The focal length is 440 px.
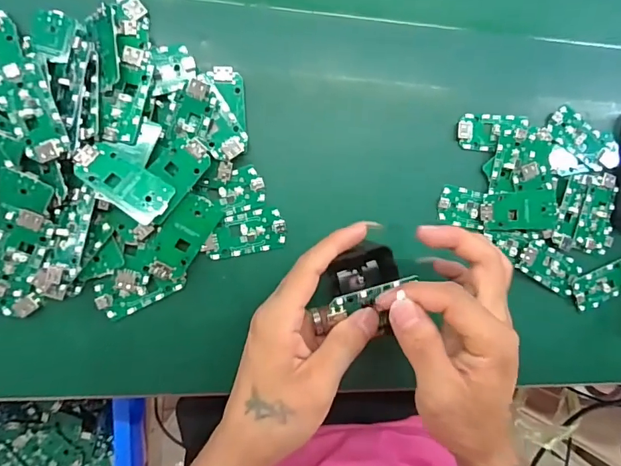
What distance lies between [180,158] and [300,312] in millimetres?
144

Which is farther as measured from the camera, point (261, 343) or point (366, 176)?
point (366, 176)

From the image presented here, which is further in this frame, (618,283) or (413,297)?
(618,283)

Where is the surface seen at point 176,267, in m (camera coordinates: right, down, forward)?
(-0.095, 0.024, 0.332)

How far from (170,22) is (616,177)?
0.382 m

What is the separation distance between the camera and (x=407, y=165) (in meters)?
0.360

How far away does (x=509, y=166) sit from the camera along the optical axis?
34.8 centimetres

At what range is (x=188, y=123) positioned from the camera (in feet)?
1.059

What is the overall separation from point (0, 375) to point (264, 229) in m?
0.212

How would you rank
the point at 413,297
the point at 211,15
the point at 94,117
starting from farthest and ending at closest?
the point at 211,15
the point at 94,117
the point at 413,297

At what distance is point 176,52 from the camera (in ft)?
1.050

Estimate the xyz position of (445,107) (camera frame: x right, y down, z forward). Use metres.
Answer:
(0.111, -0.102, 0.349)

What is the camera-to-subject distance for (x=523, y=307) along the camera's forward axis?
36.7cm

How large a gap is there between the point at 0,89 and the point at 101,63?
0.064 m

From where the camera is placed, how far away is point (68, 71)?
31.3cm

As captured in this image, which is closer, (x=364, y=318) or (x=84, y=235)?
(x=364, y=318)

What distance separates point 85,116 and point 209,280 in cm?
14.0

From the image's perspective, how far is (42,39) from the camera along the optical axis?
31.5 centimetres

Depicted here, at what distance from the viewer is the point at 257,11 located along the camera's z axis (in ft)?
1.147

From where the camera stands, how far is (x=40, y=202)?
12.35 inches

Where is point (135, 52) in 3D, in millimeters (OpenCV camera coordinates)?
(-118, -124, 311)

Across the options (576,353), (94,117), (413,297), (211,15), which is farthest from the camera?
(576,353)
